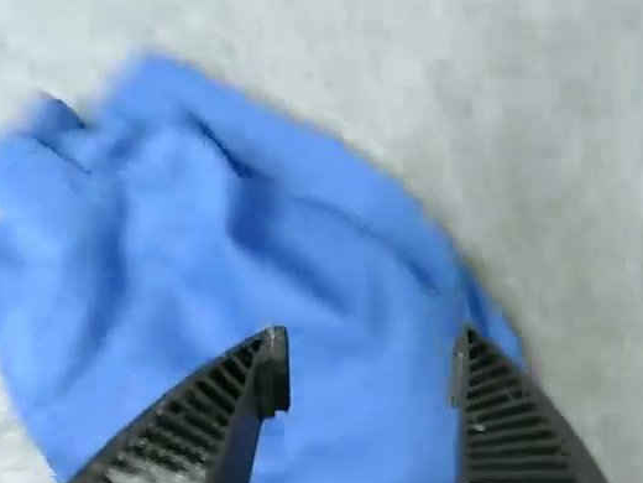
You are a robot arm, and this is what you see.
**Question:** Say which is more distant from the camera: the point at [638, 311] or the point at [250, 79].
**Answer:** The point at [250, 79]

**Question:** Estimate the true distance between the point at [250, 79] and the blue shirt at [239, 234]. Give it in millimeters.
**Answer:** Roughly 87 millimetres

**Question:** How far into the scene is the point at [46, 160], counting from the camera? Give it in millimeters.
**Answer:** Roughly 275 millimetres

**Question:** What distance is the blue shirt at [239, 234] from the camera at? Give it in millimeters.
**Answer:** Roughly 255 millimetres

